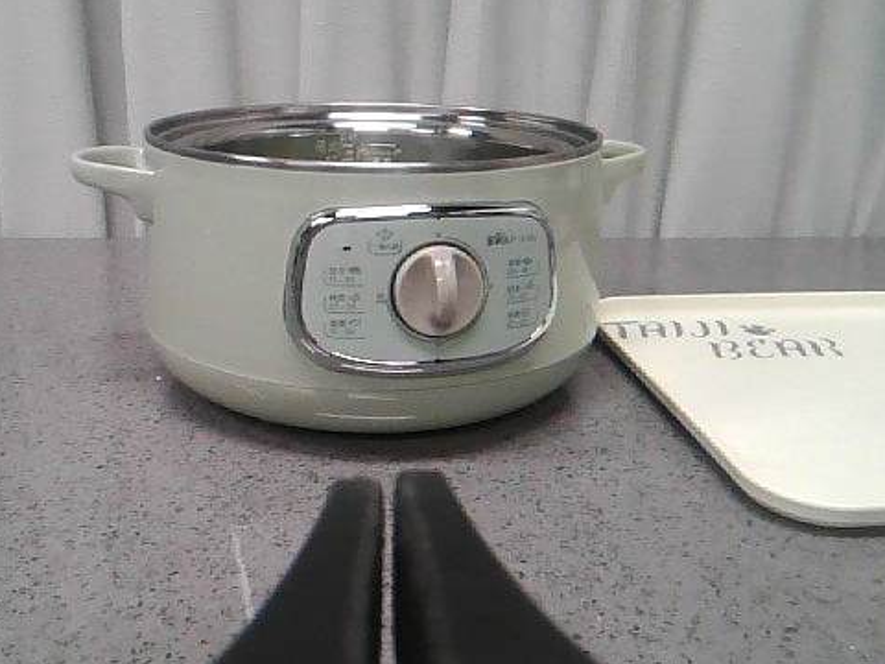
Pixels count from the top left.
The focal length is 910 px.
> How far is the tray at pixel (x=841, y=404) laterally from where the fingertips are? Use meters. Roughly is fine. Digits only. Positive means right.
0.24
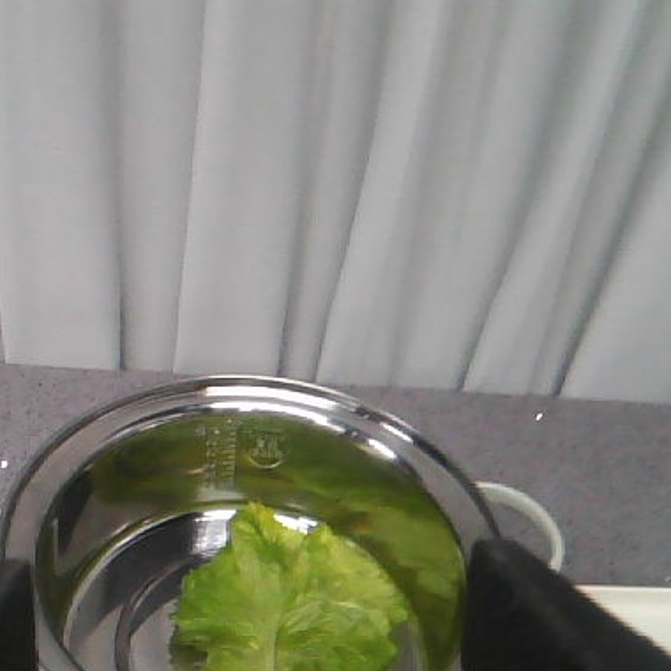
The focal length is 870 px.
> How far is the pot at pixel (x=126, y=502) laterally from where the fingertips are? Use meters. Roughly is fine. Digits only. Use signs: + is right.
-0.06
